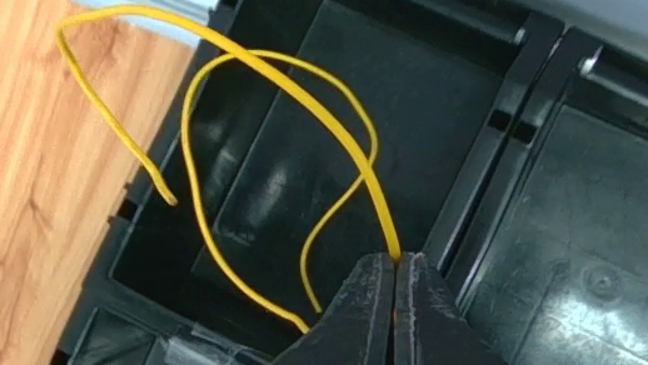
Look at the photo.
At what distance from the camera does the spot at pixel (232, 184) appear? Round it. 38 cm
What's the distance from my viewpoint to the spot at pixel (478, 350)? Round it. 10 cm
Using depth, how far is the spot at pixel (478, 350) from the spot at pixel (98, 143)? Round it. 34 cm
